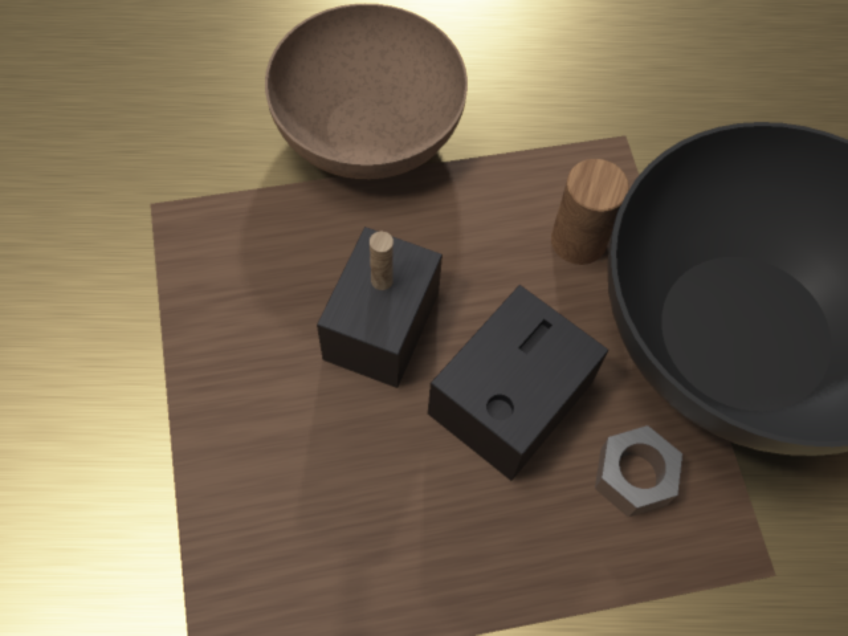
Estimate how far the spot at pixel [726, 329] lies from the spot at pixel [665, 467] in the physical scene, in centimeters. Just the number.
10.0

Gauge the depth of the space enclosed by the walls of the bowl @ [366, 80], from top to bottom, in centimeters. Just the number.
4.6

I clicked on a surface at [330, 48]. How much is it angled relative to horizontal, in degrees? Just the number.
57

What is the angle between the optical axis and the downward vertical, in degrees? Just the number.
26

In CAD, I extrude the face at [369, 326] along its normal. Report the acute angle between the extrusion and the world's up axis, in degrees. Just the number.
0

